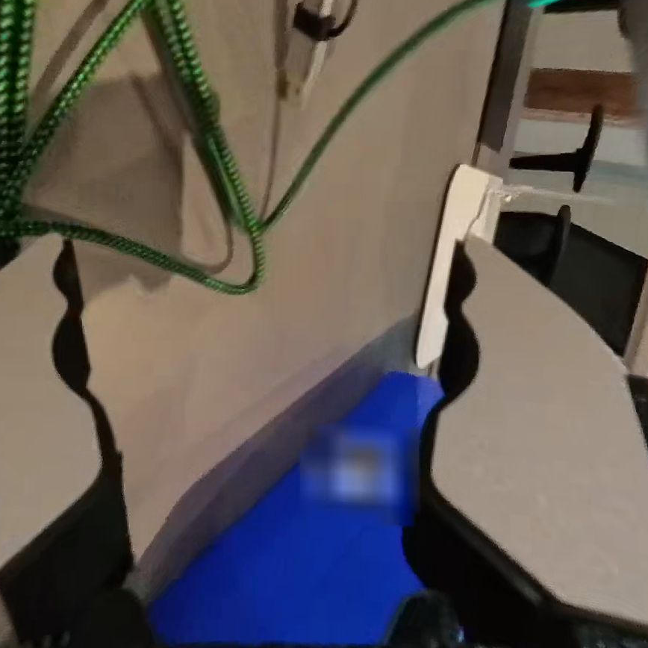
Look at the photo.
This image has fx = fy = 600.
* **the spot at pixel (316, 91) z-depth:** 246 mm.
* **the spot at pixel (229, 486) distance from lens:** 266 mm.
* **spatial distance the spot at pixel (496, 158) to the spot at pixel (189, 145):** 481 mm.
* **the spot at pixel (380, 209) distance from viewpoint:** 349 mm.
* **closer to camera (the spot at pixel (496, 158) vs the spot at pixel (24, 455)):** The spot at pixel (24, 455).
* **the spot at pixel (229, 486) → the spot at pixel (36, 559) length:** 208 mm.
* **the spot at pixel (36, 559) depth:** 63 mm.
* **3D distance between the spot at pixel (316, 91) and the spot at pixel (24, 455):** 210 mm.
